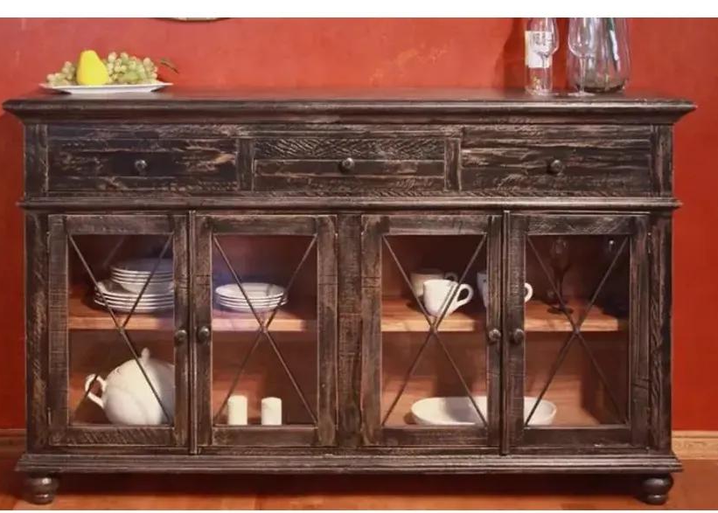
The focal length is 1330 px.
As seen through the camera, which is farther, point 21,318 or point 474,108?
point 21,318

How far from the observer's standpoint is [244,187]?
3028 millimetres

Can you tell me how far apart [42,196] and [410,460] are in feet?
3.43

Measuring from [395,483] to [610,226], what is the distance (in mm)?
842

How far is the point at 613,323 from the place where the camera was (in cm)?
308

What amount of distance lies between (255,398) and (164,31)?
3.33 ft

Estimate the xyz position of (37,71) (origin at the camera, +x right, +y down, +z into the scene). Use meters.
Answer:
(-0.83, -0.48, 3.44)

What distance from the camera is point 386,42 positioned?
3.45 meters

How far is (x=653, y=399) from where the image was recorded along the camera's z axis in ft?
10.1

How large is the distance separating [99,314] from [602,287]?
117cm

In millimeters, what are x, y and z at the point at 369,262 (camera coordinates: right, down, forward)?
(24, 14, 3043)

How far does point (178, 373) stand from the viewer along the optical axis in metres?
3.08

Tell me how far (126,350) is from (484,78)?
117cm

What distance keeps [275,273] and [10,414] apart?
977 millimetres

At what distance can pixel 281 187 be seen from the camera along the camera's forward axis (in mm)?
3027

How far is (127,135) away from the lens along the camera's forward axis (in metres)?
3.02

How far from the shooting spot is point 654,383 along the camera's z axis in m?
3.08

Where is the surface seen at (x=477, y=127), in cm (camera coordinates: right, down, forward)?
(27, -29, 302)

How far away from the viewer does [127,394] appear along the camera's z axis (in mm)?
3099
